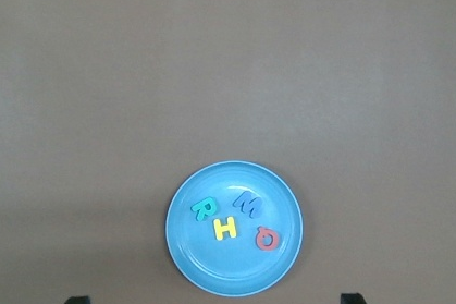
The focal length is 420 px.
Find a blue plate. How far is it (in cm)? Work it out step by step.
Pixel: (221, 267)
Edges: (165, 228), (303, 228)
Span in the image = 303 − 165 = 138 px
Real span ≈ 20.0 cm
Depth = focal length × real span / span in the image = 420 × 20.0 / 138 = 60.9 cm
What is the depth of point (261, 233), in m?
0.630
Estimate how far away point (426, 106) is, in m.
0.639
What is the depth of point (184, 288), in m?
0.633
